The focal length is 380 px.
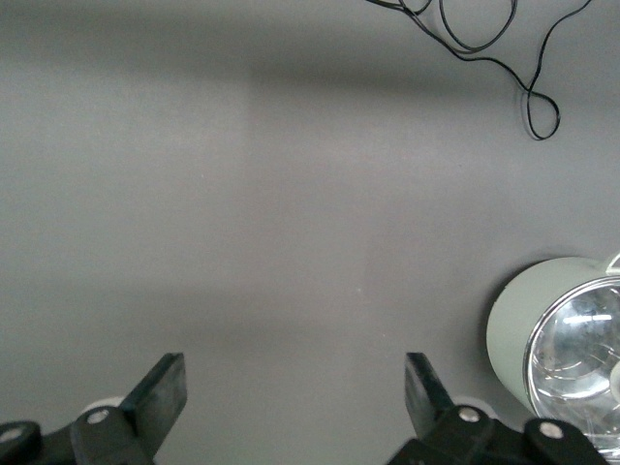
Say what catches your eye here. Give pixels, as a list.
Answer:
- glass lid (571, 345)

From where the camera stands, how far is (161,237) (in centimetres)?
59.9

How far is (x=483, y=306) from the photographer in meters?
0.599

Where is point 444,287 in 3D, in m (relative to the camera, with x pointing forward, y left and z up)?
(0.597, -0.210, -0.085)

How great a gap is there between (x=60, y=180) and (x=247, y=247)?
31.8 cm

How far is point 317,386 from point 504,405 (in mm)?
312

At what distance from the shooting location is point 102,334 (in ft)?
2.032

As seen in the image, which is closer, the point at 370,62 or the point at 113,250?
the point at 370,62

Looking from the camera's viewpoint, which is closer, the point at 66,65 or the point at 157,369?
the point at 157,369

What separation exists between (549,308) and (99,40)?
74.7 cm

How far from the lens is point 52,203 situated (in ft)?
1.963

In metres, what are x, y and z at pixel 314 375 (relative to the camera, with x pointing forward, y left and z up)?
(0.618, -0.003, -0.234)

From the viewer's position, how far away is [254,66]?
1.863 ft

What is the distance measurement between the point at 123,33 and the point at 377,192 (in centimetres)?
45.9

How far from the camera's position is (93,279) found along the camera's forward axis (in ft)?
2.000

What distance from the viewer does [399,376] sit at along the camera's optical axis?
615mm

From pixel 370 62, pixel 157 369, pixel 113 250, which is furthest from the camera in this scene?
pixel 113 250

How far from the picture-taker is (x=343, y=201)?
586mm
